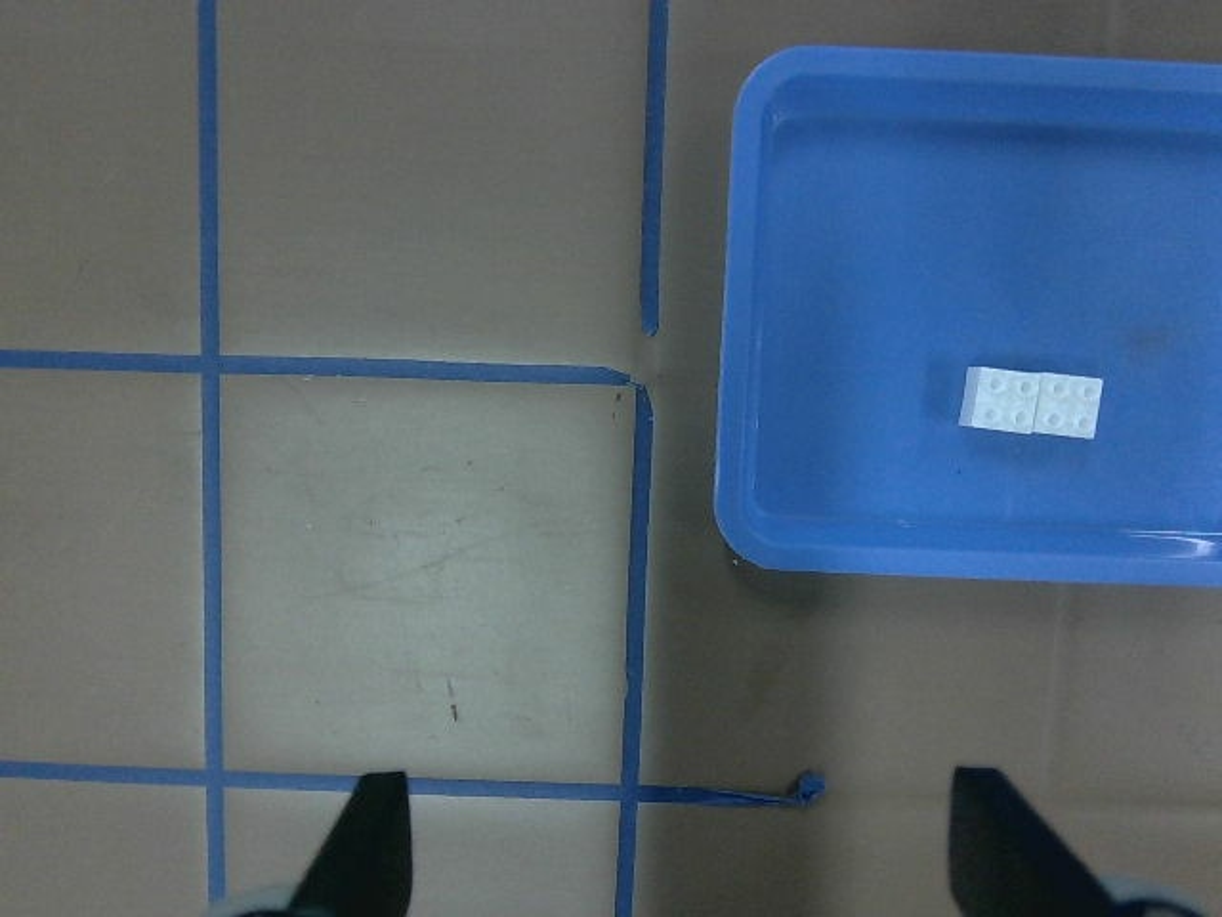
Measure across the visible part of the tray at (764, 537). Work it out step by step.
Physical size: about 26.5 cm
Opposite edges: (966, 578), (986, 55)
Apparent size = sqrt((986 - 966)^2 + (578 - 55)^2) = 523 px
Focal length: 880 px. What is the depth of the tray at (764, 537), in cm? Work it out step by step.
Distance from the camera = focal length * physical size / apparent size = 880 * 26.5 / 523 = 44.6 cm
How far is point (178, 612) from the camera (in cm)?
50.3
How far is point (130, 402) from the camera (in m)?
0.491
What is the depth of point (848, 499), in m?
0.492
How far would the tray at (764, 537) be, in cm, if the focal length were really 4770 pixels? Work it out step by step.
Distance from the camera = focal length * physical size / apparent size = 4770 * 26.5 / 523 = 241.7 cm
